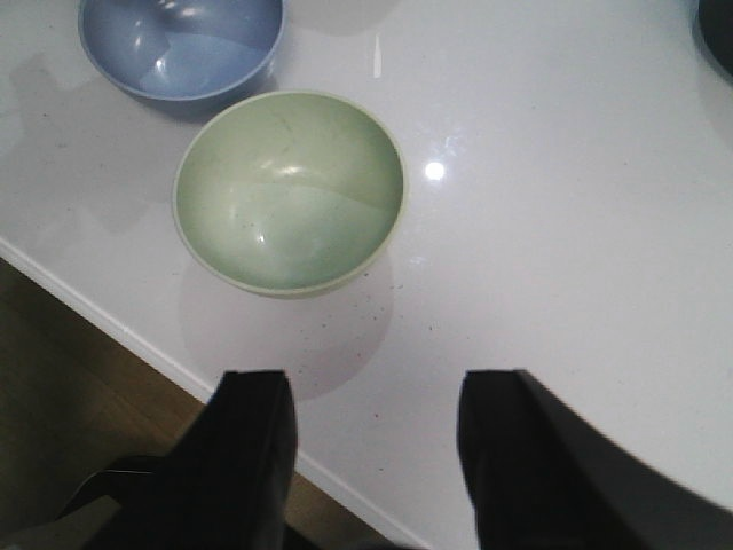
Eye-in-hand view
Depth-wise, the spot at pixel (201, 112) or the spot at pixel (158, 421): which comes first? the spot at pixel (201, 112)
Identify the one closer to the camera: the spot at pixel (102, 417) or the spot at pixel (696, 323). the spot at pixel (696, 323)
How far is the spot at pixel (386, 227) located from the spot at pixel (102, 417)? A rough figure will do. 90cm
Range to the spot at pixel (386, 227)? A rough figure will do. 33cm
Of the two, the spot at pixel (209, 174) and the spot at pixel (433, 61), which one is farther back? the spot at pixel (433, 61)
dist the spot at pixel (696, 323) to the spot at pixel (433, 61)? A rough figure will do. 26cm
